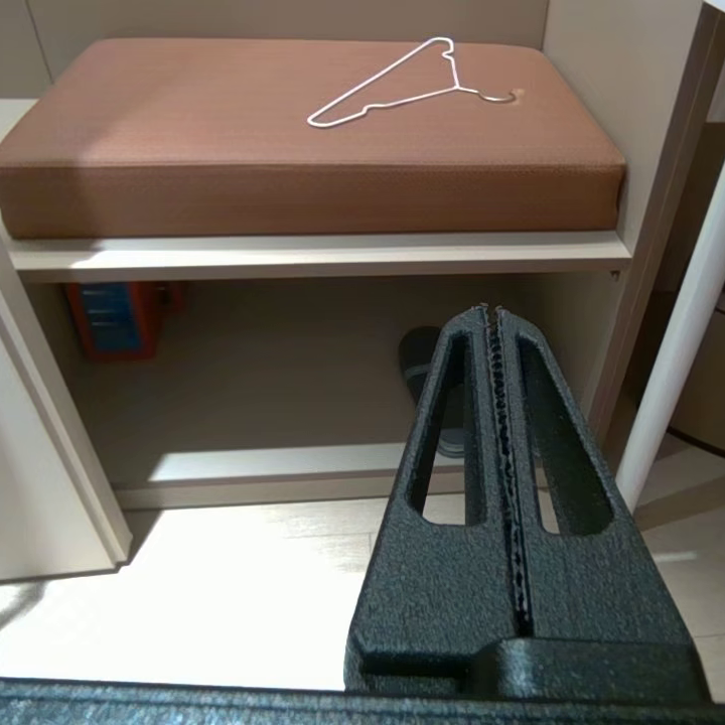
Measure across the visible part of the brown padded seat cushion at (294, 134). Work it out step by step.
Actual size ≈ 66.8 cm
Opposite edges: (4, 139), (601, 130)
Size in the image = √((601 − 4)² + (139 − 130)²) = 597 px
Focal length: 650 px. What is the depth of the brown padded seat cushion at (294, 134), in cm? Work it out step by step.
Distance = focal length × actual size / size in the image = 650 × 66.8 / 597 = 72.7 cm
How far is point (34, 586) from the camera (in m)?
0.853
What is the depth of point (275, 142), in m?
0.711
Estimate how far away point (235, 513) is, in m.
0.953
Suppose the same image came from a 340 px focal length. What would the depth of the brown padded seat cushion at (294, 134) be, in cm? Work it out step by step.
Distance = focal length × actual size / size in the image = 340 × 66.8 / 597 = 38.0 cm
